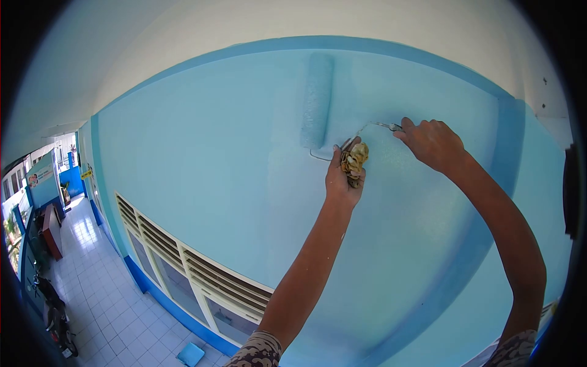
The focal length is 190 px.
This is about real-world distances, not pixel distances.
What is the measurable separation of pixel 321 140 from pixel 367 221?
10.35 inches

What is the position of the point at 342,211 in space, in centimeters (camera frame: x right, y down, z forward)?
(9.4, 3.8, 33.4)

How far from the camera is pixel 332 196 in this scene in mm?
344

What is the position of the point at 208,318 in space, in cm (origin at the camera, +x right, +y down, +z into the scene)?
(-72.6, 111.4, 125.6)

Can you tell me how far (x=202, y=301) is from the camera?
3.693ft

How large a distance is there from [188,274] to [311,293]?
1.133m

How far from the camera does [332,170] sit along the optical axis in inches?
14.39

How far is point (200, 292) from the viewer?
107.0 cm

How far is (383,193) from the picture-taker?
46.2 centimetres

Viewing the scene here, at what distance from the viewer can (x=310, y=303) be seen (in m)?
0.296

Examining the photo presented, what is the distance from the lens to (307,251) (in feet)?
1.044

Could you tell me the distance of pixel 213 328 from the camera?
134.0cm

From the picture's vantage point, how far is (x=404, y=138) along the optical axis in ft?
0.948

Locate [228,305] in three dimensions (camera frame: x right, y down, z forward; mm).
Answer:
(-393, 726, 985)

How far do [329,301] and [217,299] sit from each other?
2.562 feet
